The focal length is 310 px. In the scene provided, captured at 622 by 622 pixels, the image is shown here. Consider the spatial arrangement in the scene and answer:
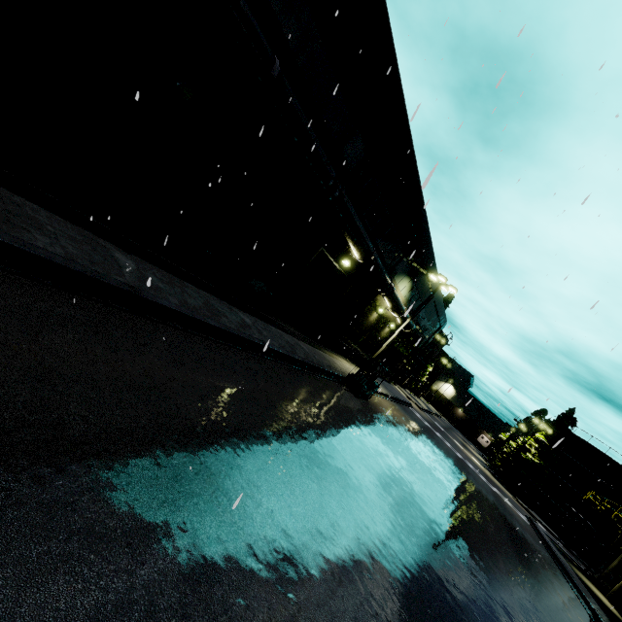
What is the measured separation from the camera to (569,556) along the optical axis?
1119 inches

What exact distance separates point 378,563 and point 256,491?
282 cm

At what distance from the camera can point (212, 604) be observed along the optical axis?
9.68 ft

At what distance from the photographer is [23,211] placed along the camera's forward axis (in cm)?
594

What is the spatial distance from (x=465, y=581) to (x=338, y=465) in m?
4.17

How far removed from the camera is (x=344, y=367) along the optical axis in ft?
69.3

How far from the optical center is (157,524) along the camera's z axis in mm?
3199

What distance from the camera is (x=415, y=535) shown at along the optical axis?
771 centimetres

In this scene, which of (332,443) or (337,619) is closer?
(337,619)

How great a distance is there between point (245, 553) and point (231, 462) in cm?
136

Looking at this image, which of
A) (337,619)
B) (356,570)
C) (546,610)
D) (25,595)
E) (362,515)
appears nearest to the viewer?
(25,595)

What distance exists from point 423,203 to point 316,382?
42.3 feet

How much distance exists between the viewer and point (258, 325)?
1259cm

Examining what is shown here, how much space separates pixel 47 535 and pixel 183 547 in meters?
1.25

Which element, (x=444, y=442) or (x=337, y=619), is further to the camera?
(x=444, y=442)

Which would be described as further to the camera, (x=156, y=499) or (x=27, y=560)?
(x=156, y=499)

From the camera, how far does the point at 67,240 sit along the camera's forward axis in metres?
6.29

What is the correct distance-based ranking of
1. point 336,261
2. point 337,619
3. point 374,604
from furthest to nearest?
point 336,261, point 374,604, point 337,619

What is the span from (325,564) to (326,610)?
67 centimetres

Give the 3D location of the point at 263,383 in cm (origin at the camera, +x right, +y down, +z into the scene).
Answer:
(-130, 200, 860)

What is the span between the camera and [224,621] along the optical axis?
2.91m

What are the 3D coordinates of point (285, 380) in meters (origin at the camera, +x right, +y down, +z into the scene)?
(-0.85, 2.28, 10.22)

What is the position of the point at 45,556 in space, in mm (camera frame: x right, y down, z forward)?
(-2017, 1862, 2359)
